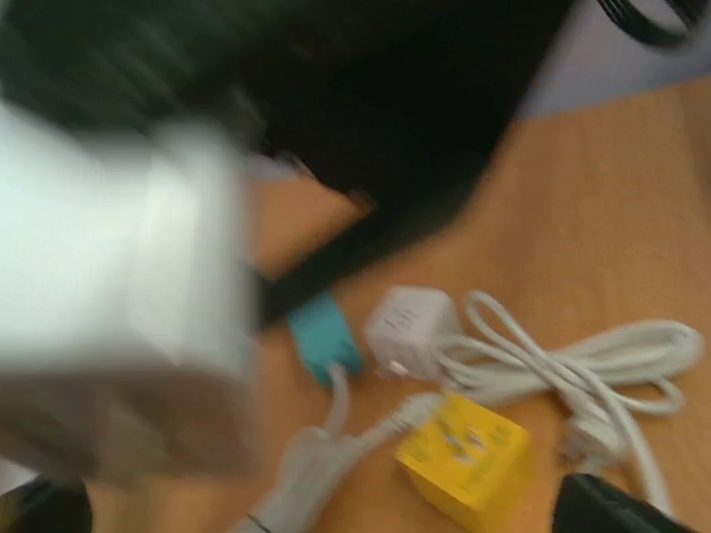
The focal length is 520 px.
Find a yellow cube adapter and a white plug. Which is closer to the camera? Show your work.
Yellow cube adapter: pixel (465, 460), depth ≈ 31.2 cm
White plug: pixel (404, 330), depth ≈ 41.7 cm
Depths: 31.2 < 41.7
Closer to the camera: yellow cube adapter
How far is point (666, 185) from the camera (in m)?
0.480
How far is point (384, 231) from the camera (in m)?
0.101
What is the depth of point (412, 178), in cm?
10.9
